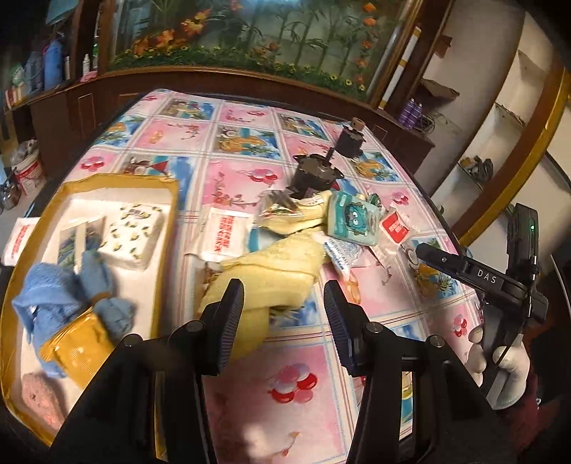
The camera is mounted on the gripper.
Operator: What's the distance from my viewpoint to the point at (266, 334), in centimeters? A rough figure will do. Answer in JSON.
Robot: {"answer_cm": 18}
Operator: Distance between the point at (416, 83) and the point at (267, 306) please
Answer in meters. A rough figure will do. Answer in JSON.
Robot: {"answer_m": 1.74}
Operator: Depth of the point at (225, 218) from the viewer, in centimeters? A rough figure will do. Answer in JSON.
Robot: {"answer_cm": 26}
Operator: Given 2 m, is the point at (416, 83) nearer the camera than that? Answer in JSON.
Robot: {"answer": true}
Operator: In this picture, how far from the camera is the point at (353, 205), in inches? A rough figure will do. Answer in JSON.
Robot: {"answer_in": 10}
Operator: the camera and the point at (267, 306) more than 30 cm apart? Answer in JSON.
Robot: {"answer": false}
